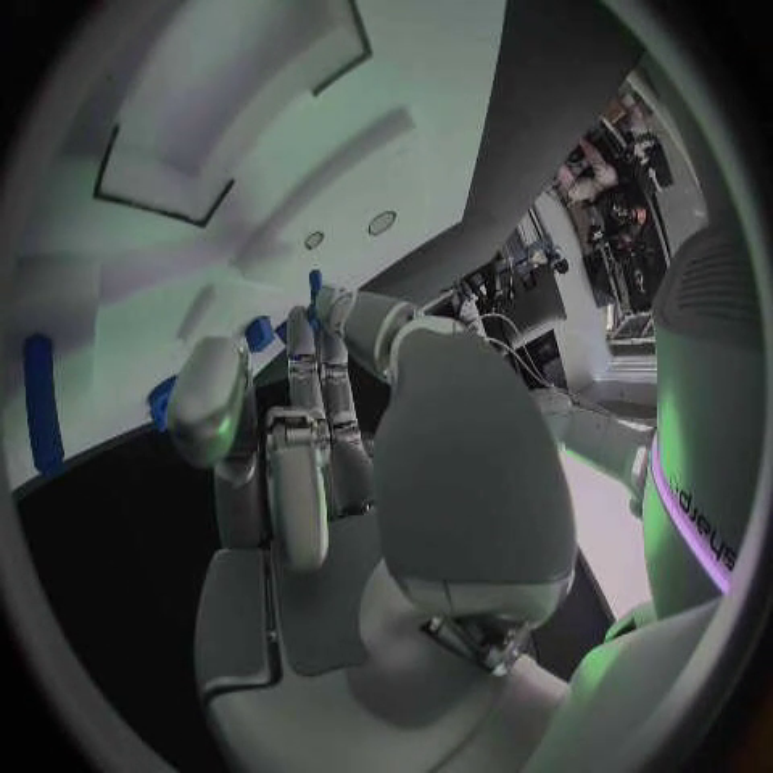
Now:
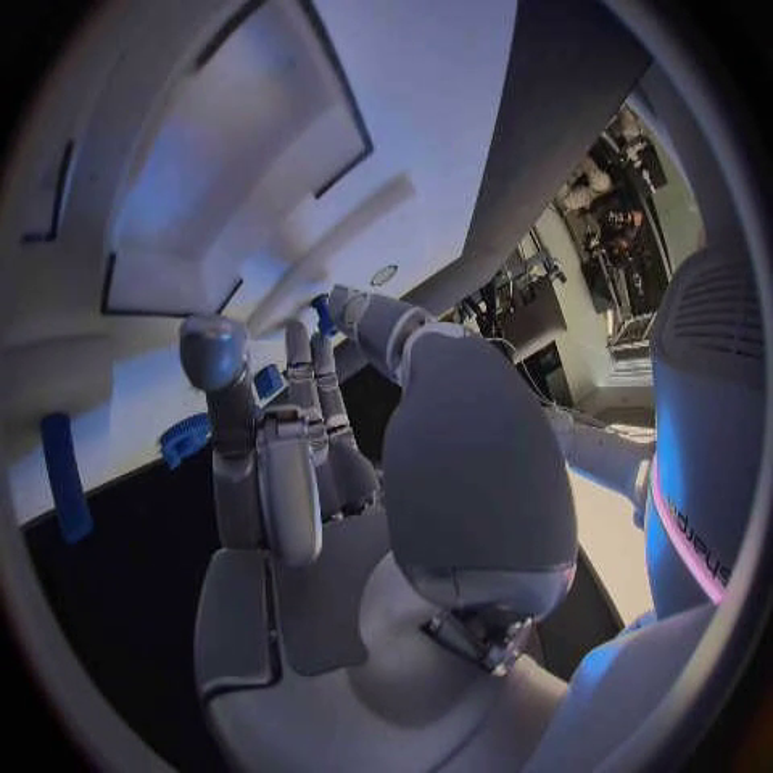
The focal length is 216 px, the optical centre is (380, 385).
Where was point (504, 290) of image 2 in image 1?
[505, 275]
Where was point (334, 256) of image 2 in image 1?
[331, 188]
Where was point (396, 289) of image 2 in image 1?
[396, 243]
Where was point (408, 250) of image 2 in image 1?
[408, 199]
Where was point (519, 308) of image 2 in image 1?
[519, 293]
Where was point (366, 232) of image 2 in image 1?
[365, 166]
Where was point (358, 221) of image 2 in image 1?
[357, 150]
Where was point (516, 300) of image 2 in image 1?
[516, 285]
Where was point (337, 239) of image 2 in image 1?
[335, 167]
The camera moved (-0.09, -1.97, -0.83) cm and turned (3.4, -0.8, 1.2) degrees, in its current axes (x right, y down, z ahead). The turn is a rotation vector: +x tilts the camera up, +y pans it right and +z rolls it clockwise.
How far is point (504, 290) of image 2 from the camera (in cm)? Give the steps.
Same point in image 1: (505, 275)
Lens distortion: too large to triangulate
Depth ≈ 128.7 cm
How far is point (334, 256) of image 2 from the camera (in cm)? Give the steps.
Same point in image 1: (331, 188)
Lens distortion: too large to triangulate
Depth ≈ 10.1 cm
